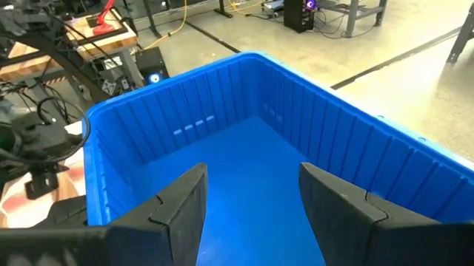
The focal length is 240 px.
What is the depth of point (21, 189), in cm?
65.3
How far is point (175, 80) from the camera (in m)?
0.586
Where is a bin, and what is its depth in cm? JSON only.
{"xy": [244, 140], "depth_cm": 67.2}
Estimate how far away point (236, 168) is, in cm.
60.0
